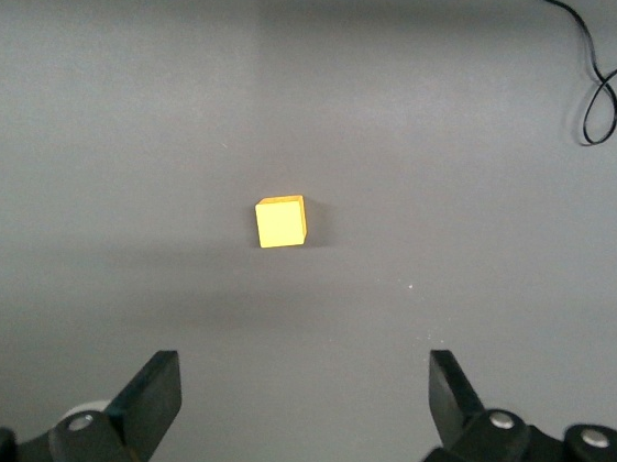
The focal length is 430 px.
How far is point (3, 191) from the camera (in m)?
0.533
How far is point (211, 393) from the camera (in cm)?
57.8
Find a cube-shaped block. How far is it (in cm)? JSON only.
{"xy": [281, 216], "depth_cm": 47.9}
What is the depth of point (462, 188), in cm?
52.0
